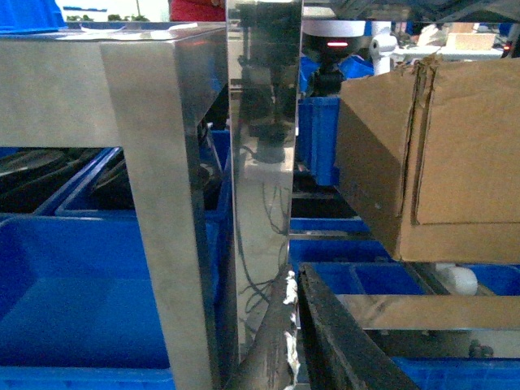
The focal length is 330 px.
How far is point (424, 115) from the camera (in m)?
0.298
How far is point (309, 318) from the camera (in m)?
0.083
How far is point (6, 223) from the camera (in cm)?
63.7
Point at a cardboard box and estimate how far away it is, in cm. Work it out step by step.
Pixel: (428, 152)
Opposite edges: (428, 58), (428, 261)
Span in the image = 261 - 58 = 203 px
Real span: about 20.0 cm
Distance = focal length * real span / span in the image = 330 * 20.0 / 203 = 32.5 cm
